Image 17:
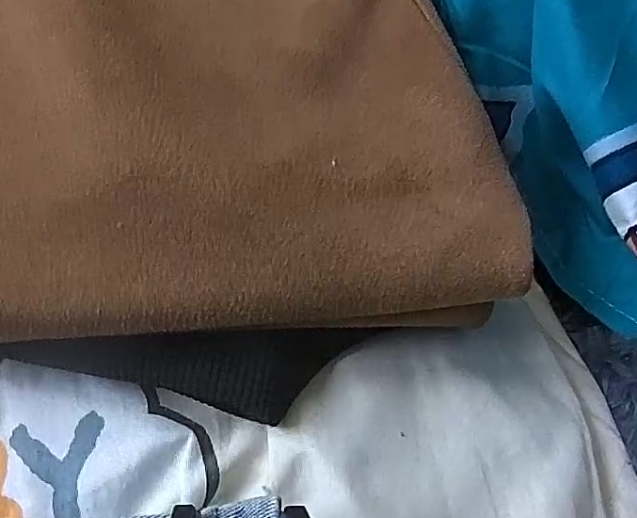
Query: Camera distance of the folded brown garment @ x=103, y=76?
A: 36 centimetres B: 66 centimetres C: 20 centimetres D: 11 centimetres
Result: C
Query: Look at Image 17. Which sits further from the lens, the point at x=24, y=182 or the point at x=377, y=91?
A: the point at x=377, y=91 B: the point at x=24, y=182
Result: A
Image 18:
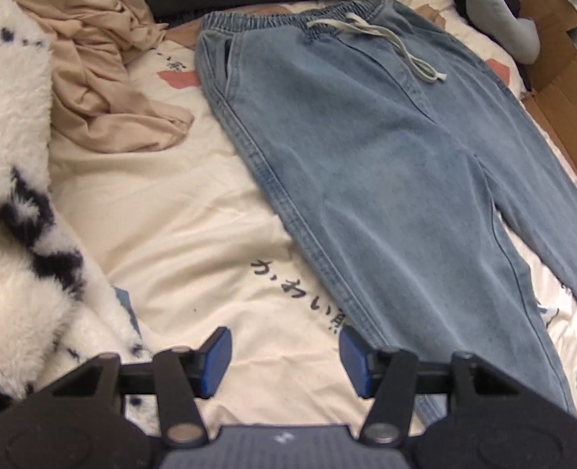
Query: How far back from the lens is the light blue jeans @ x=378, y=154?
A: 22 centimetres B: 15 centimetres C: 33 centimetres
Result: C
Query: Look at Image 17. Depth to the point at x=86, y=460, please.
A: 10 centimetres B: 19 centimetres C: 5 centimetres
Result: B
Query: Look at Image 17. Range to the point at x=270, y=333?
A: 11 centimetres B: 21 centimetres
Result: B
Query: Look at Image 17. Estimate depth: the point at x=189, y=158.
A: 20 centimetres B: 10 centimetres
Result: A
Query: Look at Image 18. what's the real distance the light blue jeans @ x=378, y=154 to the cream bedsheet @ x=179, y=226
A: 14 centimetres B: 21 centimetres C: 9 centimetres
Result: B
